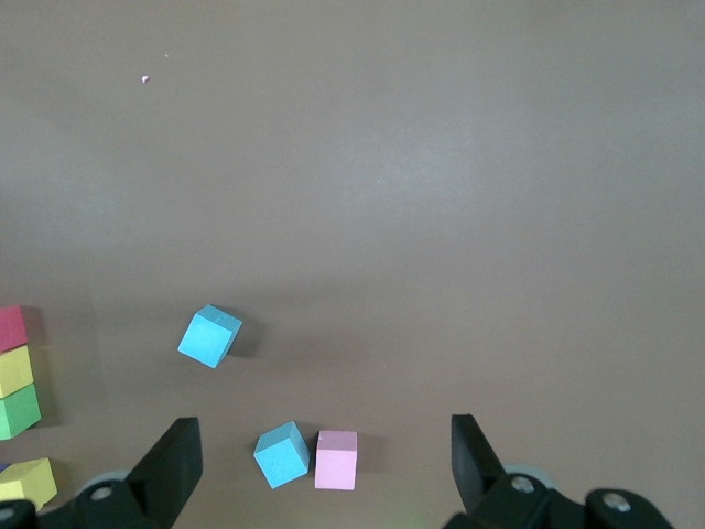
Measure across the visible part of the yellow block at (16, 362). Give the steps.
True span ≈ 6.2 cm
Endpoints: (16, 347), (16, 390)
Span in the image = 390 − 347 = 43 px
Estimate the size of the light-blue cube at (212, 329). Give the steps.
True span ≈ 7.5 cm
Endpoints: (197, 359), (222, 312)
Span in the image = √((222 − 197)² + (359 − 312)²) = 53 px
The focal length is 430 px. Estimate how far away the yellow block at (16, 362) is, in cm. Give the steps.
Distance = focal length × true span / span in the image = 430 × 6.2 / 43 = 62.0 cm
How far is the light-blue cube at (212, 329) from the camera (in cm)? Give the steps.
Distance = focal length × true span / span in the image = 430 × 7.5 / 53 = 60.8 cm
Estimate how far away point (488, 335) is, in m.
0.660
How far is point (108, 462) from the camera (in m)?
0.678
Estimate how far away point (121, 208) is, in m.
0.632
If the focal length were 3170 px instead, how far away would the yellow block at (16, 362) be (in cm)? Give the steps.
Distance = focal length × true span / span in the image = 3170 × 6.2 / 43 = 457.1 cm
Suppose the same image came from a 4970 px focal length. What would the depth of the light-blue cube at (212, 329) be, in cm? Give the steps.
Distance = focal length × true span / span in the image = 4970 × 7.5 / 53 = 703.3 cm
